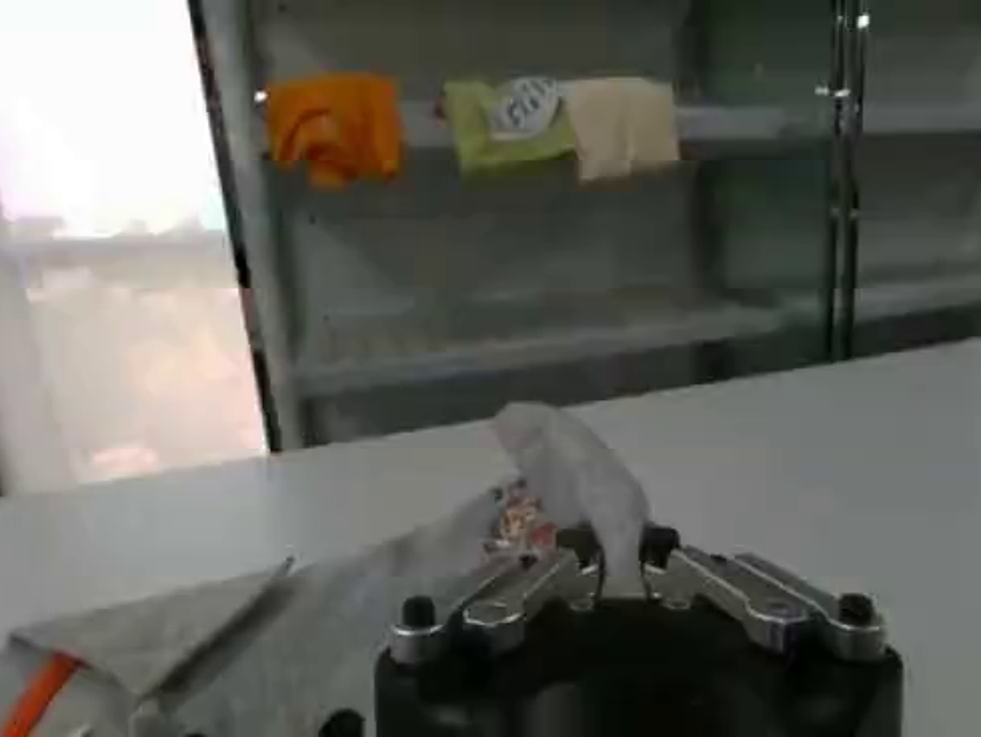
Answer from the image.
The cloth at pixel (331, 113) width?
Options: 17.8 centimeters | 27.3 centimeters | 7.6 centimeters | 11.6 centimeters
17.8 centimeters
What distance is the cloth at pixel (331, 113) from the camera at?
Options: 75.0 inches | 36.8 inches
36.8 inches
